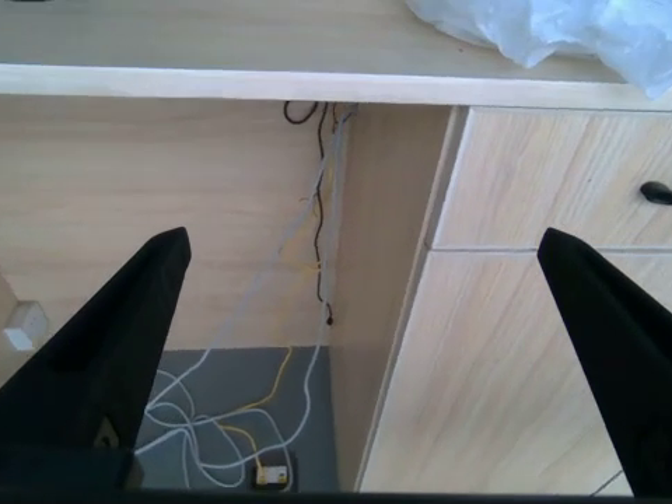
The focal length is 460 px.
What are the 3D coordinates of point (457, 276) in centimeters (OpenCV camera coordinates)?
(10.8, 2.2, 40.7)

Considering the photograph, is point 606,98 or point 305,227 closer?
point 606,98

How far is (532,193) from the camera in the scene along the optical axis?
0.350 metres

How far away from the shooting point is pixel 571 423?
64.3 centimetres

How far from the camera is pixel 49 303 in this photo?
1.078 meters

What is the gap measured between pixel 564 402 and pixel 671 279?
0.773ft

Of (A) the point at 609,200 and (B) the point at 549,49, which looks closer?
(B) the point at 549,49

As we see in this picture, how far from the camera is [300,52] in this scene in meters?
0.300

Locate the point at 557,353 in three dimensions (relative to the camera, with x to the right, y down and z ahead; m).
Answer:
(0.248, 0.114, 0.510)

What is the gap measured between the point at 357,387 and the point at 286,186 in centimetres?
41.5

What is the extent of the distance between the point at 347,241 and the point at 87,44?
1.986 ft

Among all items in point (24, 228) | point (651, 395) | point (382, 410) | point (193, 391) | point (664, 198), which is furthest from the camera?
point (193, 391)

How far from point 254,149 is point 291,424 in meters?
0.666

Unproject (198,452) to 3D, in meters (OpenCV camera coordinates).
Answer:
(-0.322, 0.470, 1.057)

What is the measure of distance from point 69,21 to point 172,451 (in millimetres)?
987

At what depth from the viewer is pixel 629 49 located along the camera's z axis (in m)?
0.278

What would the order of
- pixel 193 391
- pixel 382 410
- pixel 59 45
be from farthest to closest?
1. pixel 193 391
2. pixel 382 410
3. pixel 59 45

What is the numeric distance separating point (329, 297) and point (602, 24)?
891 millimetres

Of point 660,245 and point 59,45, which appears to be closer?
point 59,45

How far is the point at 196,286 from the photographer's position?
1089mm

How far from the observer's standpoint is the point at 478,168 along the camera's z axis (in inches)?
13.31

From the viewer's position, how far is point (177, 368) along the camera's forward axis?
3.904ft

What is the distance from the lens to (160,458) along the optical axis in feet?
3.450
